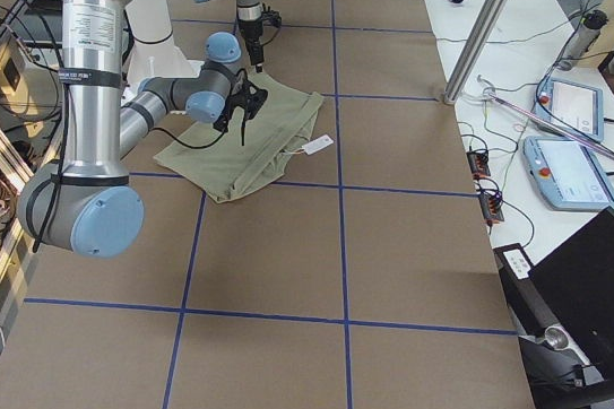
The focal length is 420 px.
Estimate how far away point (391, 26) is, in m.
1.704
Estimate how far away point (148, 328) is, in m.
0.995
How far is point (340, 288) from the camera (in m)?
1.055
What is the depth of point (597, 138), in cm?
145.0
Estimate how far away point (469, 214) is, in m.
1.184
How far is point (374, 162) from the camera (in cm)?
129.1
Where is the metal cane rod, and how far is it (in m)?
(547, 121), 1.477 m
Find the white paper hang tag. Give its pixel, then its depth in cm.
(318, 144), 132.8 cm
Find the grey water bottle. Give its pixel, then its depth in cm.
(594, 20), 156.5 cm
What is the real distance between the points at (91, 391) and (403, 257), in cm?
81.5
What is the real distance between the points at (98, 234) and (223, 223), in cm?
56.1
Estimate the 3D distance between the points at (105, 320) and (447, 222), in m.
0.934
